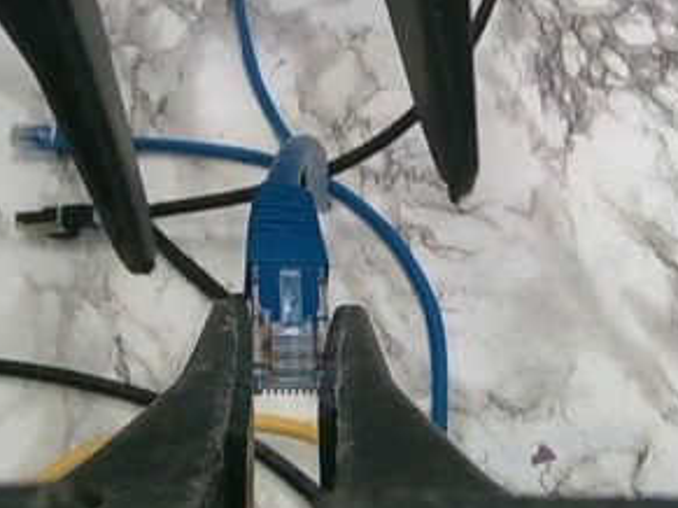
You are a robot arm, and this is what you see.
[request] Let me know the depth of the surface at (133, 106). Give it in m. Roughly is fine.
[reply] Somewhere near 0.46 meters.
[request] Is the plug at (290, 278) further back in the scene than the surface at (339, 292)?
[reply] No
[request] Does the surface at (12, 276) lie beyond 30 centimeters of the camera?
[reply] Yes
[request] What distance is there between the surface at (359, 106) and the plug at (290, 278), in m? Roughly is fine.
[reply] Straight line: 0.32 meters.
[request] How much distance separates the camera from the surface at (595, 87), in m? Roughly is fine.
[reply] It's roughly 0.46 meters from the lens.
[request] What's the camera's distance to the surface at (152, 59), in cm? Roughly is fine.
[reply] The camera is 49 centimeters from the surface at (152, 59).
